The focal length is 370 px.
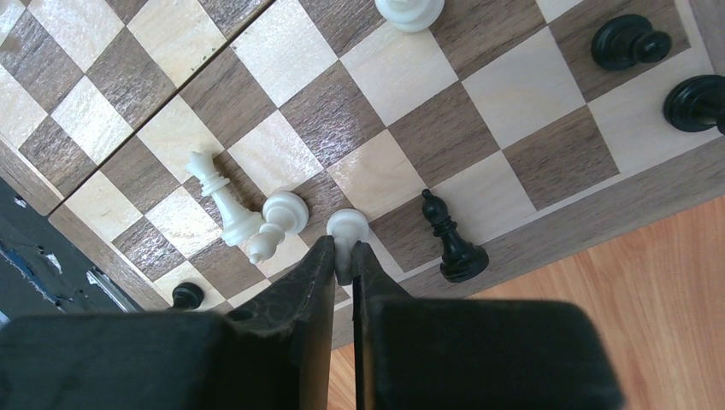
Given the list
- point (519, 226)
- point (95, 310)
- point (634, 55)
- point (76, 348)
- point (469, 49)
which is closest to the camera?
point (76, 348)

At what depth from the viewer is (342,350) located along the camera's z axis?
0.231 metres

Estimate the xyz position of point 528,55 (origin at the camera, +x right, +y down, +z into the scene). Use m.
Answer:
(0.056, -0.048, 0.119)

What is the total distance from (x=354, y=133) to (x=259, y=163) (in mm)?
43

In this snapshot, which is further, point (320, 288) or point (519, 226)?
point (519, 226)

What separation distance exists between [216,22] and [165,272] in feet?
0.422

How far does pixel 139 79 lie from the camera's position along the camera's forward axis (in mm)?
146

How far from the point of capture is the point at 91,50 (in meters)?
0.145

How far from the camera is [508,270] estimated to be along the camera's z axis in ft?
0.513

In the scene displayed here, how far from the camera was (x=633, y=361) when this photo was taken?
0.102 ft

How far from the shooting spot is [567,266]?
17.8 centimetres

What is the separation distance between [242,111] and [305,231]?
0.058 m

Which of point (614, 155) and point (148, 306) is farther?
point (148, 306)

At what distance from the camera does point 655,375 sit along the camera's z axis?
0.644 ft

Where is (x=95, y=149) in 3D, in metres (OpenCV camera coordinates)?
(-0.120, -0.024, 0.165)

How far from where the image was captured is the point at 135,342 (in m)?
0.032

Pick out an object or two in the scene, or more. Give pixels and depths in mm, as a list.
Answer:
- white pawn (348, 225): 155 mm

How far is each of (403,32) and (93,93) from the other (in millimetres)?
131
